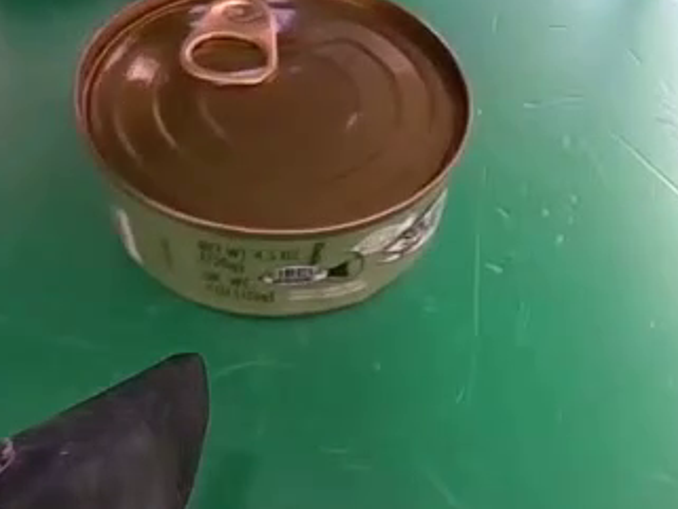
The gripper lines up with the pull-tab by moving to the left.
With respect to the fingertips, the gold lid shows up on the left side of the frame.
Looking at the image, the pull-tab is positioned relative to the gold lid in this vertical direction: up.
